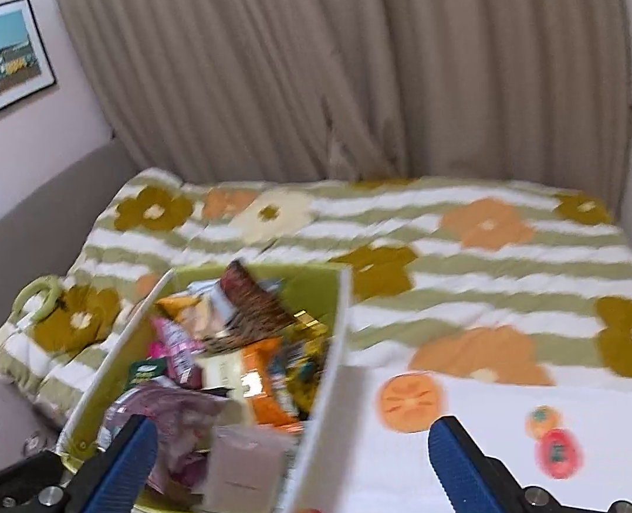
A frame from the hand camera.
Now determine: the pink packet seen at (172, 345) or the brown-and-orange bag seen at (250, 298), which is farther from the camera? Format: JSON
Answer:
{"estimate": "pink packet"}
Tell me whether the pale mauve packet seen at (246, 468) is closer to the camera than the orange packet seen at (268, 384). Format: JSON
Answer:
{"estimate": true}
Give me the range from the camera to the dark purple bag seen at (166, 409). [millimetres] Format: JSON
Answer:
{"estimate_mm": 252}
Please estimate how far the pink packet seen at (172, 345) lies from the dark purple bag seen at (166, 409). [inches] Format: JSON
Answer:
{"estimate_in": 5.9}
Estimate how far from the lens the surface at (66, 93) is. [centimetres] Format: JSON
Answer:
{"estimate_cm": 118.0}
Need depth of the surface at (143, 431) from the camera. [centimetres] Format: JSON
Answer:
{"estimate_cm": 9.3}
